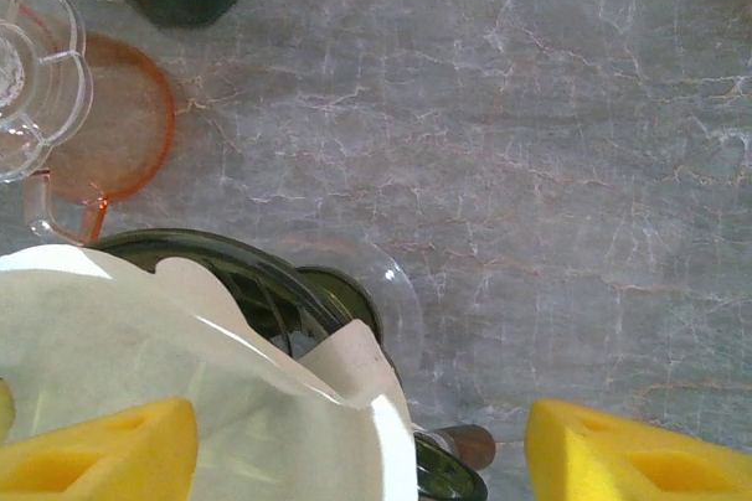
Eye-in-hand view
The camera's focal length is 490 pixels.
> would 0.7 centimeters of forward travel leave the gripper short of the coffee filter located at <144, 356>
Write 1 for yes and 0 for no.
1
> left shift needed to align gripper with the coffee filter located at <144, 356>? Write 1 for yes and 0 for no.
1
> Tell me whether the coffee filter located at <144, 356> is above or below the gripper axis in the wrist view, and how far. [centimetres] Count up as positive.
0.2
